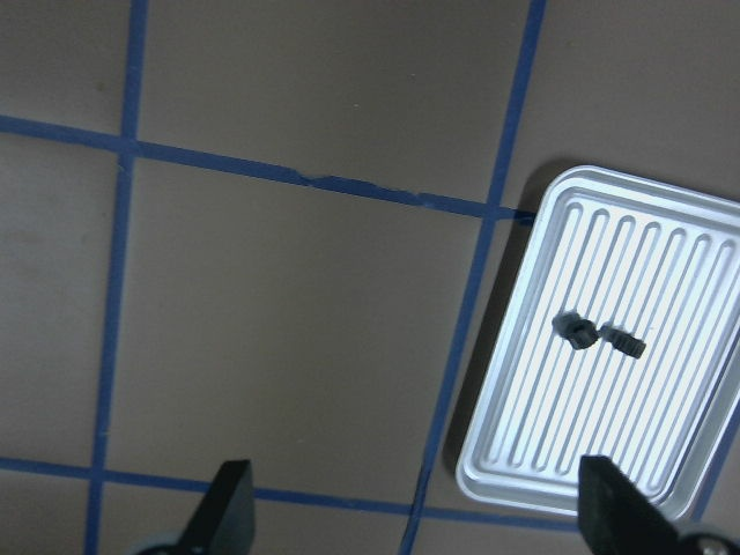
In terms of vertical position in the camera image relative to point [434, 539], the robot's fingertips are further up.
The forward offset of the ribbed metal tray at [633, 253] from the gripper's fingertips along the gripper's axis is 23 centimeters.
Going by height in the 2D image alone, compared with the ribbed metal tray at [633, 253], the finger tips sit lower.
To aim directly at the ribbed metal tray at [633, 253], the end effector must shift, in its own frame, up.
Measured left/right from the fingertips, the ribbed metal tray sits 17 centimeters to the right.
